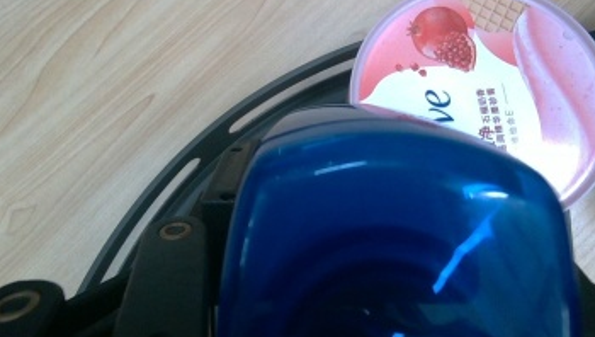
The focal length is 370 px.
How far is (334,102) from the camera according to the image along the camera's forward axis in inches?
8.25

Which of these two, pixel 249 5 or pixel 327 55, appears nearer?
pixel 327 55

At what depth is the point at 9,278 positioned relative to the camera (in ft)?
0.665

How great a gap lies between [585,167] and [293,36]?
15.8 cm

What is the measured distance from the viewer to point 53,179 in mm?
211

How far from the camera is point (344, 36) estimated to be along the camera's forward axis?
21.8cm

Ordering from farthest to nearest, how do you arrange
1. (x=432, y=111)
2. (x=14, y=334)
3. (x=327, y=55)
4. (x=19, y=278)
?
(x=19, y=278) → (x=327, y=55) → (x=432, y=111) → (x=14, y=334)

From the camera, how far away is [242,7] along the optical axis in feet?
0.736

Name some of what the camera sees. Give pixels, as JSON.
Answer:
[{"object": "translucent blue cup", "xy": [391, 244]}]

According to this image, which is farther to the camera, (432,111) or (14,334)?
(432,111)

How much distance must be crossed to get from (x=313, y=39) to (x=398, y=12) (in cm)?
8.5

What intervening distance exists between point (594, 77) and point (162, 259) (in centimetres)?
15.7

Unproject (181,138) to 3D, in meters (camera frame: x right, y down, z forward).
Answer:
(-0.067, -0.017, 0.212)

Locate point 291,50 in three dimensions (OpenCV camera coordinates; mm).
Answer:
(-4, -71, 218)

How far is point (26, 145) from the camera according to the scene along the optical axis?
21.5 centimetres

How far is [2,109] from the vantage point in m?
0.220

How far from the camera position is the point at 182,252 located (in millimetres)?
70

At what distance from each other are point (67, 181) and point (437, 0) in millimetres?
213
